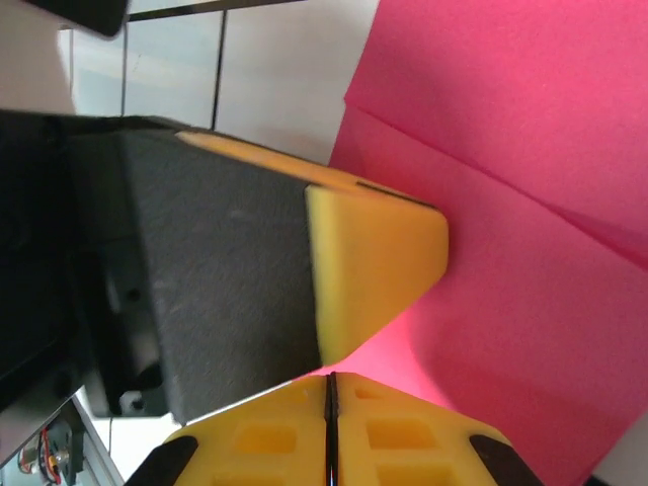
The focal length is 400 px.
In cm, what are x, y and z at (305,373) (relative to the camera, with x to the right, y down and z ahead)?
(-0.4, 2.4, 7.7)

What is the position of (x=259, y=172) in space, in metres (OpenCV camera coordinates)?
(-0.011, -0.012, 0.066)

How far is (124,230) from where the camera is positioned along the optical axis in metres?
0.074

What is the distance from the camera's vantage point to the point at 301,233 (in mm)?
70

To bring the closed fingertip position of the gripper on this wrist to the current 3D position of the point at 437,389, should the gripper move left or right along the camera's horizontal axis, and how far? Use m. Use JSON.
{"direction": "right", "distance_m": 0.028}

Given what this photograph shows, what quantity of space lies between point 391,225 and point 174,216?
0.040 m

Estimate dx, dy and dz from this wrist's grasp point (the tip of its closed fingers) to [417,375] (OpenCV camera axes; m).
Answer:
(0.024, 0.001, 0.016)

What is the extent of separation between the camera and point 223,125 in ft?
0.535

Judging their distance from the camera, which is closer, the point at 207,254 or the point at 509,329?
the point at 207,254

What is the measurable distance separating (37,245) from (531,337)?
10.1 cm

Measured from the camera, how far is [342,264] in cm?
7.2

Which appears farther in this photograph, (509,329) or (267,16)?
(267,16)

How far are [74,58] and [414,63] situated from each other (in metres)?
0.285

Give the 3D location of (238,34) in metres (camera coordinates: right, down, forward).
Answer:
(-0.033, -0.081, 0.152)

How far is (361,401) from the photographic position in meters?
0.074

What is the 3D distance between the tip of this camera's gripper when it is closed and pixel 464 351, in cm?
3.5

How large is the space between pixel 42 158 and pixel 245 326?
0.048 m

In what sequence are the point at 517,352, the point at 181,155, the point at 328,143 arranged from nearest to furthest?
the point at 181,155
the point at 517,352
the point at 328,143

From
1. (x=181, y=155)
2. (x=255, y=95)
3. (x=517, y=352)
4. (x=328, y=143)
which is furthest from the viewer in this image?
(x=255, y=95)

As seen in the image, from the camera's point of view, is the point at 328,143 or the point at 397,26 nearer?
the point at 397,26

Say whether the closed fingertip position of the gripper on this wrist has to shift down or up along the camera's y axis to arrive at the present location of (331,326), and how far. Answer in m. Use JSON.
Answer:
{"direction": "up", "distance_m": 0.020}

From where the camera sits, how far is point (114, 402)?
0.087 meters

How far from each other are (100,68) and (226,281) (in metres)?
0.248

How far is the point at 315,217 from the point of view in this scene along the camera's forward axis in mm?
69

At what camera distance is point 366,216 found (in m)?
0.073

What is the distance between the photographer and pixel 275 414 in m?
0.071
